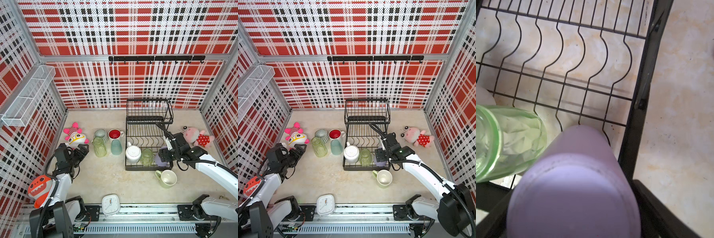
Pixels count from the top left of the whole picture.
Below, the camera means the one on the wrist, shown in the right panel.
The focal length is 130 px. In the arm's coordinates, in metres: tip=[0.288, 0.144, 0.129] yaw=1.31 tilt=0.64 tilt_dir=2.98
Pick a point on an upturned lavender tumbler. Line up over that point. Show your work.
Upturned lavender tumbler: at (575, 185)
Going straight down, the gripper lands at: (583, 167)
Gap right in the picture: about 0.001 m
Gap up in the picture: about 0.015 m, ignoring height (the point only appears below the landing spot because of the viewpoint)
Picture right, in the arm's axes = (cos(yaw), sin(yaw)) = (cos(1.31), sin(1.31)) = (0.258, 0.966)
Picture up, in the arm's axes = (-sin(yaw), cos(yaw)) = (-0.966, 0.258)
Move = gap right * picture right + gap up * picture up = 0.001 * (0.258, 0.966) + 0.015 * (-0.966, 0.258) = (-0.014, 0.005) m
Target = tip + move = (0.288, 0.144) + (-0.014, 0.005) = (0.274, 0.149) m
Length of the move = sqrt((-0.014)^2 + 0.005^2) = 0.015 m
Lined up to begin with (within 0.02 m)? 0.015 < 0.02, so yes
